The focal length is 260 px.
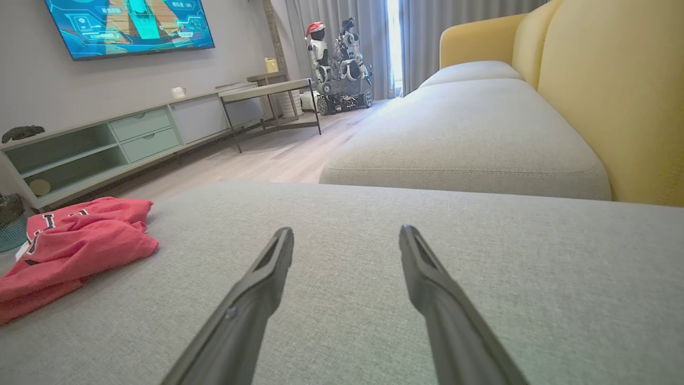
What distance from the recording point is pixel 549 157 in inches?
17.55

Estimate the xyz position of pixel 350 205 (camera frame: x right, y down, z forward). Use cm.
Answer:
(1.1, -1.1, 33.2)

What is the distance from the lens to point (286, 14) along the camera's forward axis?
133.94 inches

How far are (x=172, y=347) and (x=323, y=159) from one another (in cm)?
161.4

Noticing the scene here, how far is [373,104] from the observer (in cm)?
341.8

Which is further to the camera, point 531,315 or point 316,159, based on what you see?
point 316,159

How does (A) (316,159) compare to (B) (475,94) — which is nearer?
(B) (475,94)

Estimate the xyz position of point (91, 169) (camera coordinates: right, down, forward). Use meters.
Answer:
(-1.700, -0.298, 1.719)

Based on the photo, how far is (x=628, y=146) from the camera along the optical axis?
398mm

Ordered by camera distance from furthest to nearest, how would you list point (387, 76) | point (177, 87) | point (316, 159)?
point (387, 76) > point (177, 87) > point (316, 159)

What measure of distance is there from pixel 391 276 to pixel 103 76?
2.62 meters

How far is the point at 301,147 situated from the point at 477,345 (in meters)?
2.10

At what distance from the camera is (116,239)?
28.3 cm

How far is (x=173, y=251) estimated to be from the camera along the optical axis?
30.1cm

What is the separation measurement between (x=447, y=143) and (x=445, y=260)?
39.1 centimetres

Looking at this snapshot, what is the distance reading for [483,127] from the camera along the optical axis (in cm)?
57.1

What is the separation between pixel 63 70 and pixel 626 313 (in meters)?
2.67

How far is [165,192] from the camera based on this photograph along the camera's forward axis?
1704 millimetres

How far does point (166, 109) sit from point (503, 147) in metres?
2.32

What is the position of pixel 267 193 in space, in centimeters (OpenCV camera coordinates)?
(-11.9, -3.2, 41.8)

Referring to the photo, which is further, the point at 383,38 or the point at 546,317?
the point at 383,38

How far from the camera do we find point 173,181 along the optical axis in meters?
1.89

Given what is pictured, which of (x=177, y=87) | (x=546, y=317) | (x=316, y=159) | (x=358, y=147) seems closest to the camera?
(x=546, y=317)
